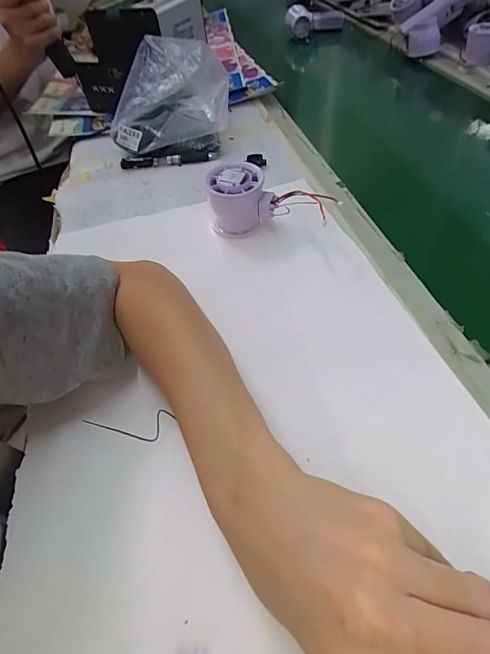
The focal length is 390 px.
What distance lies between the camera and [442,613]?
128 millimetres

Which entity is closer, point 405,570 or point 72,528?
point 405,570

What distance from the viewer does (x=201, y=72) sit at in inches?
20.22

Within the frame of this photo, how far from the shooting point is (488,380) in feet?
0.951

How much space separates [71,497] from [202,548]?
3.52 inches

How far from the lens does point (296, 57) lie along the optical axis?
945mm

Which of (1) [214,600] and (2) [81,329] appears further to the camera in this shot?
(2) [81,329]

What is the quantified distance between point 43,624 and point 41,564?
0.094 feet

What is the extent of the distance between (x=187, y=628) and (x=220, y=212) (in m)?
0.332

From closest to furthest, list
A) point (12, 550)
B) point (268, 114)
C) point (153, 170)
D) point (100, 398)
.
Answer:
point (12, 550) → point (100, 398) → point (153, 170) → point (268, 114)

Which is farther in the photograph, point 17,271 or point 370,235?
point 370,235

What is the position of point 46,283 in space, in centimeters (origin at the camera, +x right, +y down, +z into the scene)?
(-12.4, -2.7, 24.4)

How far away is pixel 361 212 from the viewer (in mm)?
445

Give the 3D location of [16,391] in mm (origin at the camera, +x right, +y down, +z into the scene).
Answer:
(-137, 38, 234)

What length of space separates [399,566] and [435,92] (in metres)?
0.919

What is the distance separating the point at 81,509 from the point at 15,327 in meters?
0.117

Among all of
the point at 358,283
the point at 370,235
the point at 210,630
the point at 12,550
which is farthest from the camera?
the point at 370,235

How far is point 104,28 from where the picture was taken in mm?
578

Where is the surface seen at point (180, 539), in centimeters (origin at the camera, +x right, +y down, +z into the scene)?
(-3.7, 12.2, 22.4)

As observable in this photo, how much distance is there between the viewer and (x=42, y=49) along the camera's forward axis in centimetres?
66.1

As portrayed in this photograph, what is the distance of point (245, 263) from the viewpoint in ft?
1.243

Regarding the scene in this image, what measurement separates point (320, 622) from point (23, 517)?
18.9 cm

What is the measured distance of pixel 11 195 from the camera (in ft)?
2.934
